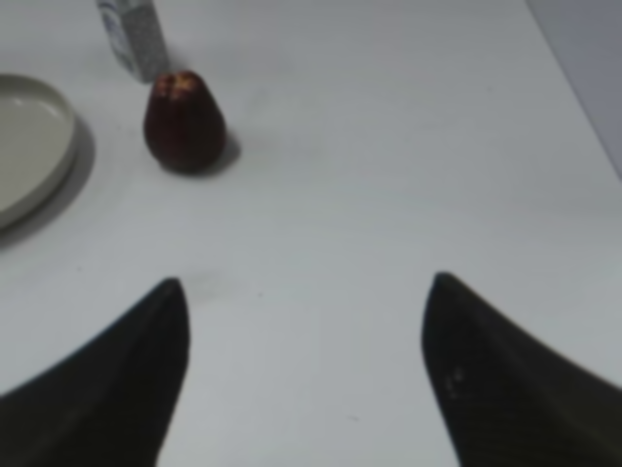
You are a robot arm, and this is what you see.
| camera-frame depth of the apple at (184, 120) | 416 mm |
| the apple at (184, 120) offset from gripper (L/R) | 102 mm to the left |
